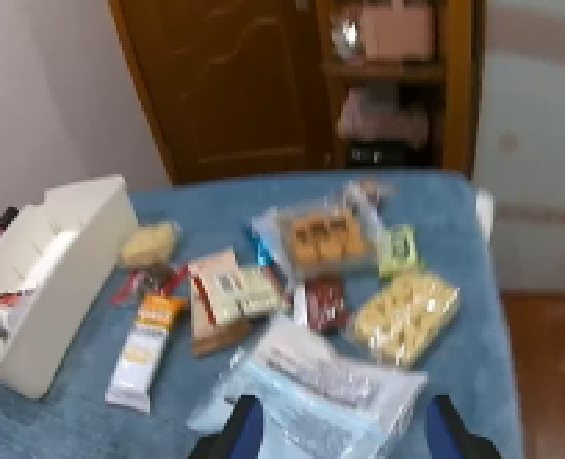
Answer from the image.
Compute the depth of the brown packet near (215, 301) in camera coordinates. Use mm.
In this image, the depth of the brown packet near (215, 301) is roughly 335 mm.
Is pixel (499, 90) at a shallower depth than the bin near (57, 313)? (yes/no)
no
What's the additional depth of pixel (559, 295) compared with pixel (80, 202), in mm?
The front-to-back separation from pixel (80, 202) back to pixel (559, 295) is 435 mm.
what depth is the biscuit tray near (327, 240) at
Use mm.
Along the camera's viewing axis, the biscuit tray near (327, 240) is 363 mm out.
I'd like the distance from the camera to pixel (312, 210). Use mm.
The camera is separated from pixel (312, 210) by 401 mm.
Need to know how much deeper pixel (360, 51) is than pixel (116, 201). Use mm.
The offset in depth of pixel (360, 51) relative to pixel (116, 201) is 487 mm.
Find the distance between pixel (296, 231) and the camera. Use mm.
The camera depth at pixel (296, 231) is 381 mm.
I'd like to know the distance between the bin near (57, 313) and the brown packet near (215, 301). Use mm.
The bin near (57, 313) and the brown packet near (215, 301) sit about 203 mm from each other.
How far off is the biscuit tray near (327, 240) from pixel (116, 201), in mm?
The vector from pixel (116, 201) to the biscuit tray near (327, 240) has a length of 296 mm.
